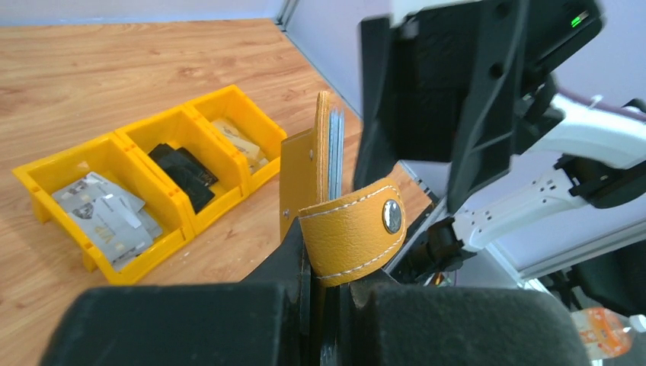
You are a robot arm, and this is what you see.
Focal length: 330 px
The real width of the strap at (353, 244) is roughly 0.020 metres.
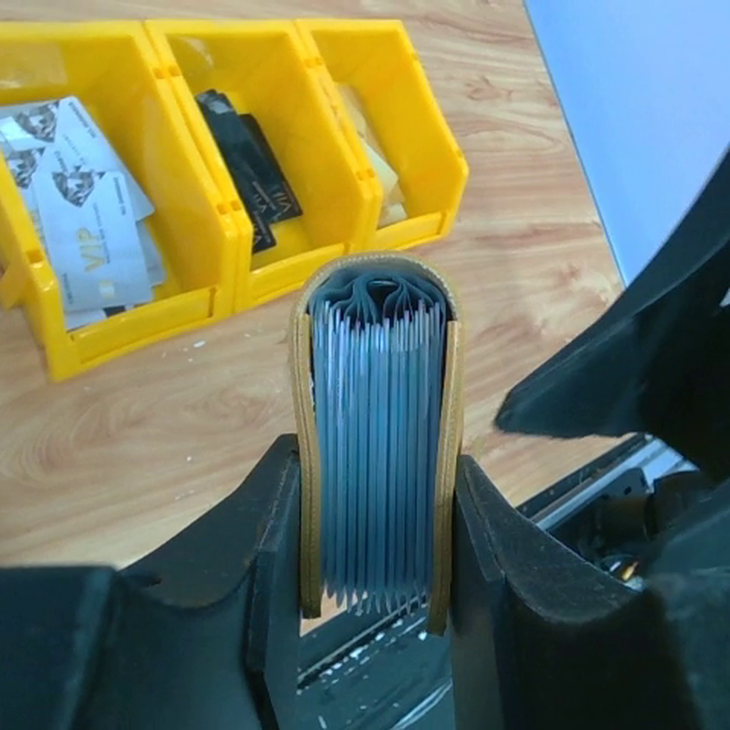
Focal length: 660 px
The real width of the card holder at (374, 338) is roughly 0.029 metres.
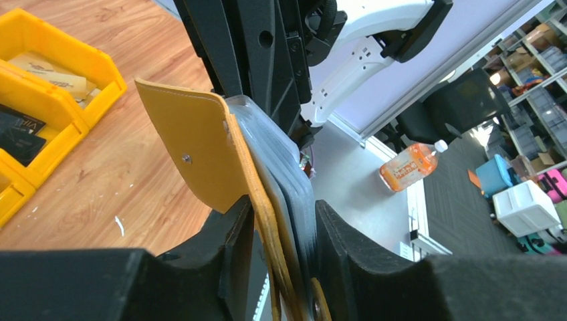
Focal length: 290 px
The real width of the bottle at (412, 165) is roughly 0.092 metres.
